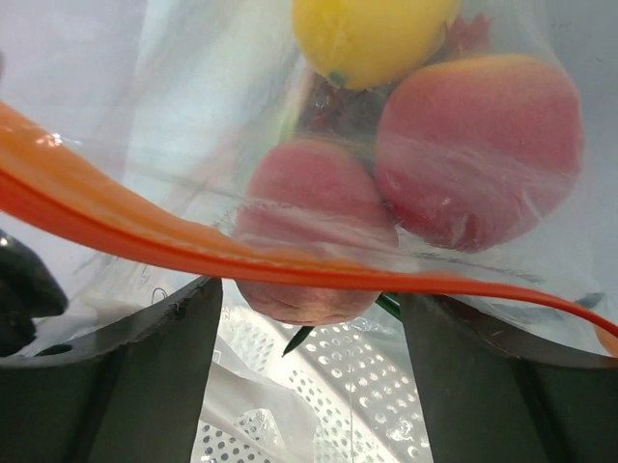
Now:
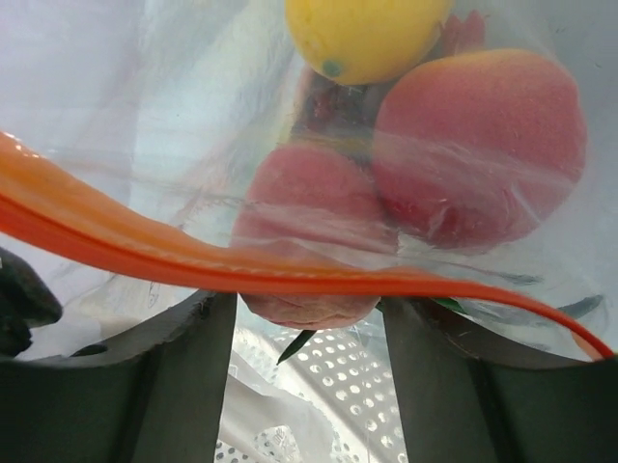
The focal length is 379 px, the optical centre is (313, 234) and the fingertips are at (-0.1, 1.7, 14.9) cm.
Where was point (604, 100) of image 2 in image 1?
[606, 94]
